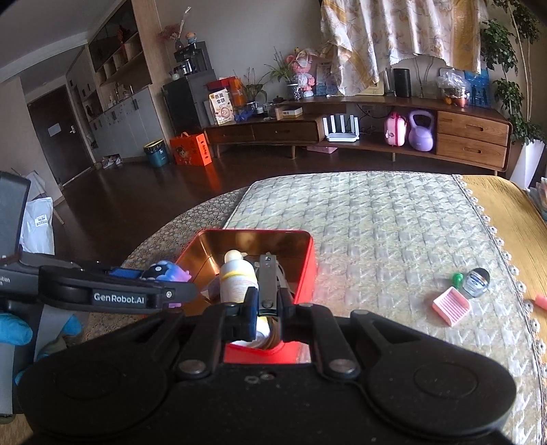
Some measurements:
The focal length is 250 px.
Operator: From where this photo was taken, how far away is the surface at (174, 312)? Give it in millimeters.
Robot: That's 88 mm.
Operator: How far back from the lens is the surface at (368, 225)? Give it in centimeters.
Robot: 42.3 cm, roughly.
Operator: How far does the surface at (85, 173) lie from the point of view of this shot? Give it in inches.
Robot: 158.2 in.
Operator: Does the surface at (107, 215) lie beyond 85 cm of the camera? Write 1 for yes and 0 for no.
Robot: 1
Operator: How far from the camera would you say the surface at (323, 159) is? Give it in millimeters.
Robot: I'd estimate 1895 mm.
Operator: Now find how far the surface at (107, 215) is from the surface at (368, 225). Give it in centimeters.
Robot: Looks like 237.4 cm.
